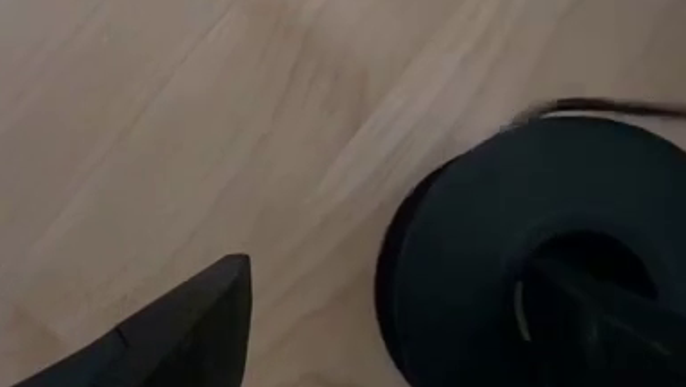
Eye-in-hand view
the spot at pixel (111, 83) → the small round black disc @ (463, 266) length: 9 cm
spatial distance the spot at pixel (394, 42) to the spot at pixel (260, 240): 6 cm
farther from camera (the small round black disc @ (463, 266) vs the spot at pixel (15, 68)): the spot at pixel (15, 68)
